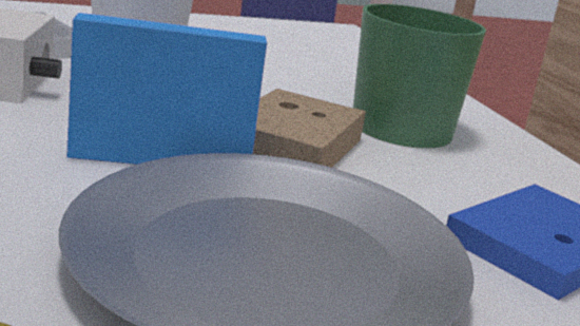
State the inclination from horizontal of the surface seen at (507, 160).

approximately 0°

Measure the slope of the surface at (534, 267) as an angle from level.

approximately 90°

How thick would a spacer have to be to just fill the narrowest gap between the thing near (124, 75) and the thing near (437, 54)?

approximately 3.8 inches

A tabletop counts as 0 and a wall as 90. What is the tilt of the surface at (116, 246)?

approximately 21°

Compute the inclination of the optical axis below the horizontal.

approximately 22°

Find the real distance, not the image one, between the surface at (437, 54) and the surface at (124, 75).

approximately 7.2 inches

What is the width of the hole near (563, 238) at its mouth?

approximately 0.4 inches

